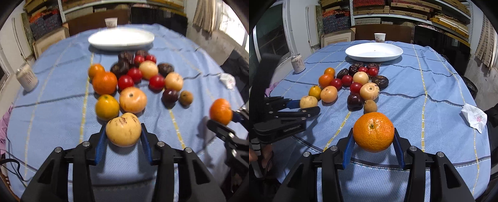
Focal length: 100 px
Input: Which one is more distant from the lens: the spot at pixel (172, 76) or the pale yellow fruit located at (124, 129)? Return JSON.
Output: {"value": "spot at pixel (172, 76)"}
Input: In this picture, how far from the camera is the spot at pixel (123, 168) (mm)? Return JSON.
Output: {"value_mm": 107}
Input: Which one is more in the foreground, the spot at pixel (118, 26) or the spot at pixel (49, 133)? Return JSON.
Output: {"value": "spot at pixel (49, 133)"}
